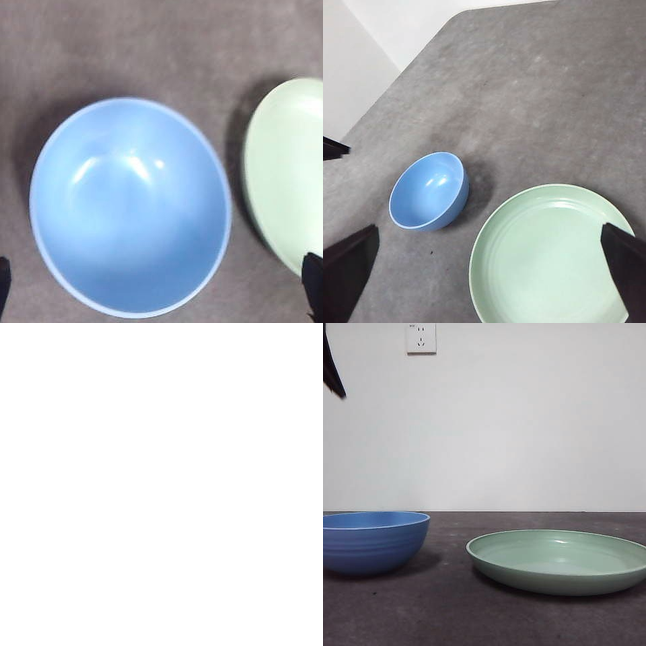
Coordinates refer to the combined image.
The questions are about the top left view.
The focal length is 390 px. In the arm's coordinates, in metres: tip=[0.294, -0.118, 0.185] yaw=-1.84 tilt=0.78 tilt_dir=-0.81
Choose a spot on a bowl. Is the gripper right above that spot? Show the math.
Bowl: at (130, 206)
Spot straight below the gripper: (68, 276)
Error right in the image ≈ 0.054 m
Error up in the image ≈ 0.052 m
Image right, in the arm's axes = (cos(yaw), sin(yaw)) = (cos(-1.84), sin(-1.84)) = (-0.266, -0.964)
Image up, in the arm's axes = (-sin(yaw), cos(yaw)) = (0.964, -0.266)
Move = error right × image right + error up × image up = 0.054 × (-0.266, -0.964) + 0.052 × (0.964, -0.266) = (0.036, -0.066) m
Target = tip + move = (0.294, -0.118) + (0.036, -0.066) = (0.330, -0.184) m
Distance to move = √(0.036² + (-0.066)²) = 0.075 m
Lined up (within 0.02 m)? 0.075 ≥ 0.02, so no
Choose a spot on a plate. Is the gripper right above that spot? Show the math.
Plate: at (319, 175)
Spot straight below the gripper: (68, 276)
Error right in the image ≈ 0.256 m
Error up in the image ≈ 0.100 m
Image right, in the arm's axes = (cos(yaw), sin(yaw)) = (cos(-1.84), sin(-1.84)) = (-0.266, -0.964)
Image up, in the arm's axes = (-sin(yaw), cos(yaw)) = (0.964, -0.266)
Move = error right × image right + error up × image up = 0.256 × (-0.266, -0.964) + 0.100 × (0.964, -0.266) = (0.028, -0.273) m
Target = tip + move = (0.294, -0.118) + (0.028, -0.273) = (0.322, -0.391) m
Distance to move = √(0.028² + (-0.273)²) = 0.274 m
Lined up (within 0.02 m)? 0.274 ≥ 0.02, so no
